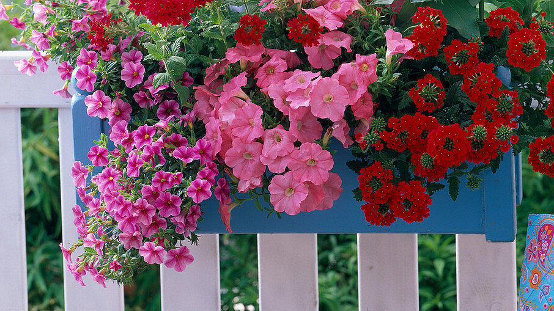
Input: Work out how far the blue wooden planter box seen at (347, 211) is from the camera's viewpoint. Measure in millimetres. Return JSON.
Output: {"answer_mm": 1398}
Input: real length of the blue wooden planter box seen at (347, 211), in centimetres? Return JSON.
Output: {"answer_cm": 59.8}
